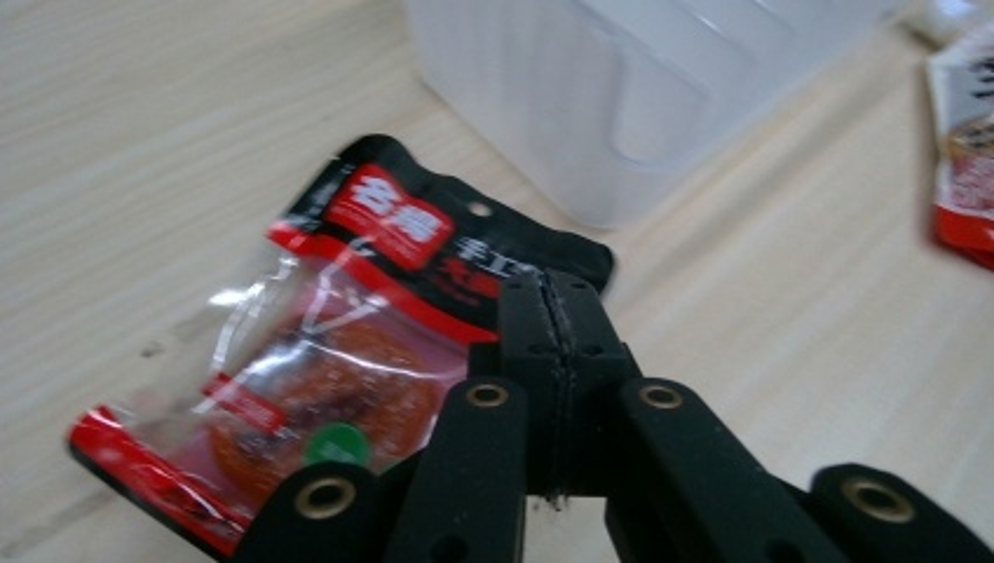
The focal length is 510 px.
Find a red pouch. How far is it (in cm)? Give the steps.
Pixel: (327, 369)
Edge pixels: (168, 524), (492, 199)
Apparent span = √((492 − 168)² + (524 − 199)²) = 459 px
True span ≈ 15.2 cm
Distance from the camera = focal length × true span ÷ apparent span = 510 × 15.2 ÷ 459 = 16.9 cm
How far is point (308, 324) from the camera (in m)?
0.181
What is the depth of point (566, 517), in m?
0.160
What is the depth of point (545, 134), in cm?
18.1
